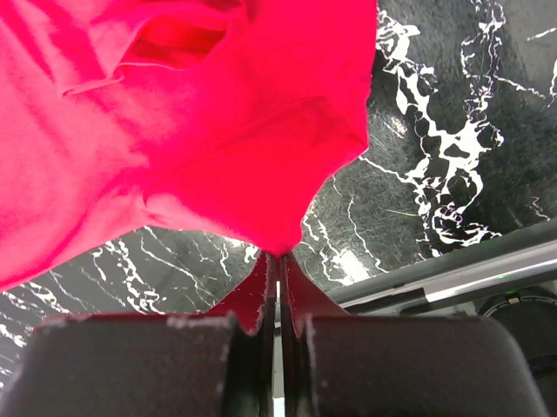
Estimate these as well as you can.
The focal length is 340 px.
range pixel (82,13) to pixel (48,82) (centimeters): 5.9
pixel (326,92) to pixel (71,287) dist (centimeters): 37.0
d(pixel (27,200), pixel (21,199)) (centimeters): 0.5
